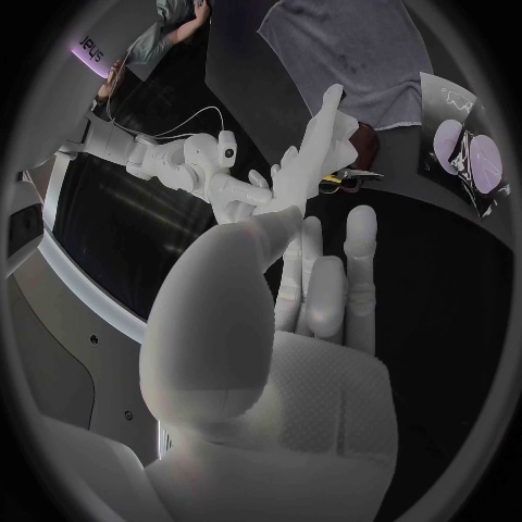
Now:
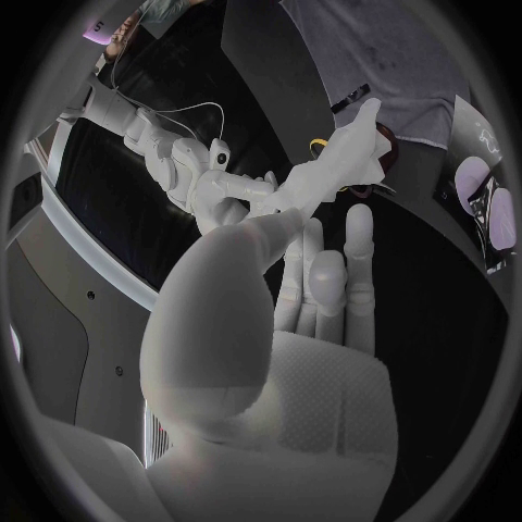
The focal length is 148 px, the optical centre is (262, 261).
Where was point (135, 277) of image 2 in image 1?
[137, 319]
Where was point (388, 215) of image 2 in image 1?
[381, 205]
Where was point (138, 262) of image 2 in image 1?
[140, 303]
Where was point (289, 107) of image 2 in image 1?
[274, 128]
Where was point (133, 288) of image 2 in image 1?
[136, 330]
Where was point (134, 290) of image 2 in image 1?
[137, 332]
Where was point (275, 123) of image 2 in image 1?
[262, 147]
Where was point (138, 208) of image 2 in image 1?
[136, 248]
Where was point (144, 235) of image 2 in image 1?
[143, 275]
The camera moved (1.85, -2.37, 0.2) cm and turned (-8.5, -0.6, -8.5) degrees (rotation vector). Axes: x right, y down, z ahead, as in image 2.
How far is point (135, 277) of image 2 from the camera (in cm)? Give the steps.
In image 1: (137, 319)
Lens distortion: too large to triangulate
Depth ~ 103.3 cm
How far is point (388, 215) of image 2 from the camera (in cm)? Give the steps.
In image 1: (381, 205)
Lens distortion: too large to triangulate
Depth ~ 28.9 cm
